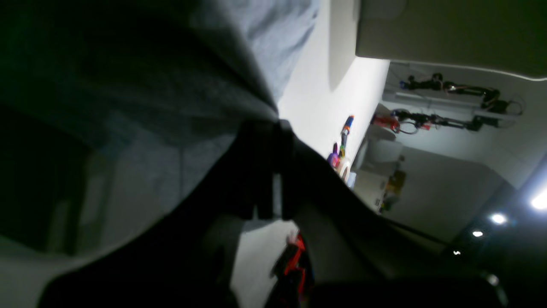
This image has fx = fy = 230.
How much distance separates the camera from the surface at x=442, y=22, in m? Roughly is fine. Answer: about 0.46 m
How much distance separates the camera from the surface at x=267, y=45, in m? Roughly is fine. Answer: about 0.27 m
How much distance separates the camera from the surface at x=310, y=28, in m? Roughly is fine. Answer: about 0.35 m
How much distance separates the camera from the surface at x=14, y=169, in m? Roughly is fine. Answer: about 0.12 m
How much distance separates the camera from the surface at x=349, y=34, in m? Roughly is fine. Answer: about 0.54 m
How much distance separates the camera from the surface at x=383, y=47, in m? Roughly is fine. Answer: about 0.55 m
